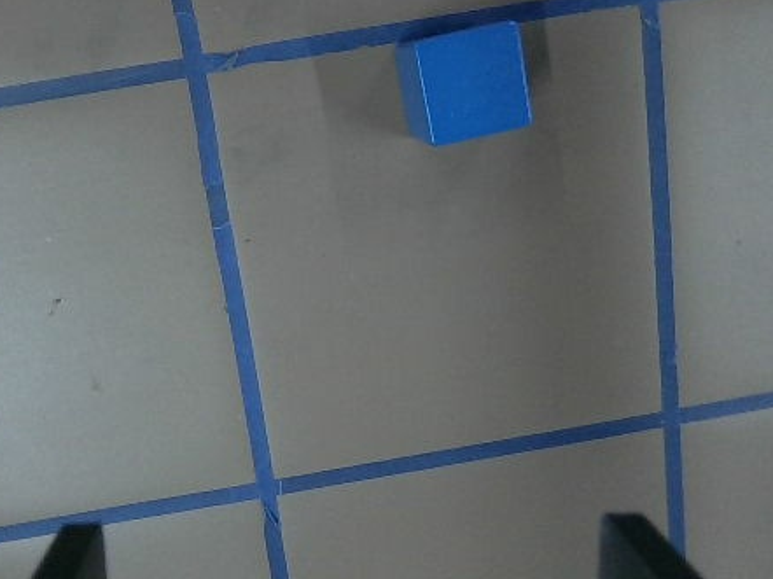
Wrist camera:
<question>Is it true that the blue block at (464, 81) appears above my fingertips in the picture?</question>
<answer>yes</answer>
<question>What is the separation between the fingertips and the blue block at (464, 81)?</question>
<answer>approx 10.4 in</answer>
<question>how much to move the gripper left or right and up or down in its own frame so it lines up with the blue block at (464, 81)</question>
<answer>right by 2.7 in, then up by 4.2 in</answer>
